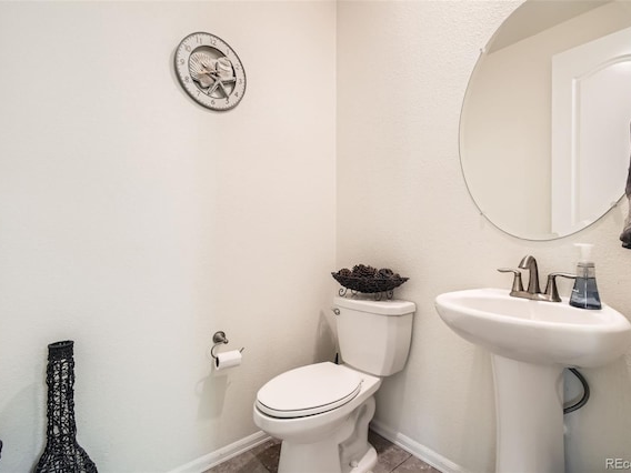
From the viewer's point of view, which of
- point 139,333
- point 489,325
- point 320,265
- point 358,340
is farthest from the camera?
point 320,265

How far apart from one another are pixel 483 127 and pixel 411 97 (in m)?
0.39

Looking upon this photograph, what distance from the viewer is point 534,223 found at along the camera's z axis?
1105mm

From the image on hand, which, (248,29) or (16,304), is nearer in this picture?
(16,304)

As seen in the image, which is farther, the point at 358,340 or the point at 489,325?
the point at 358,340

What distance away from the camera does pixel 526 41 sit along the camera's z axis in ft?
3.75

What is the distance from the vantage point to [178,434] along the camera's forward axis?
134 centimetres

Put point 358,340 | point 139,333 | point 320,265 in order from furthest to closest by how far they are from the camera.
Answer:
point 320,265 → point 358,340 → point 139,333

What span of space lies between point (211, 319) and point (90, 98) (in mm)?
990

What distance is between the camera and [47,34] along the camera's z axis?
3.56 ft

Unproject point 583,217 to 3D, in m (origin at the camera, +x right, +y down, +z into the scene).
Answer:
(0.88, -0.06, 1.00)

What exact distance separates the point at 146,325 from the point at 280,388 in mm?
600

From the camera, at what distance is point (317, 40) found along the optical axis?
1.81 meters

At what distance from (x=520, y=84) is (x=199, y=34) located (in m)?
1.34

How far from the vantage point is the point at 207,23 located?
1.41 metres

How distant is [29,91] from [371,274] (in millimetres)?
1458

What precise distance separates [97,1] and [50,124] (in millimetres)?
498

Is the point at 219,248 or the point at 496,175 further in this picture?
the point at 219,248

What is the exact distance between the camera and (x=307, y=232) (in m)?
1.77

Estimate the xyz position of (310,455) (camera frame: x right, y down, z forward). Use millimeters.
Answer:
(-17, 841, 1191)

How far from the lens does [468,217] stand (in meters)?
1.27

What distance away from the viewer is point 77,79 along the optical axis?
1133 millimetres

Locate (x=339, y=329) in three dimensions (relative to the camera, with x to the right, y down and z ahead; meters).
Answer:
(0.12, 0.47, 1.58)
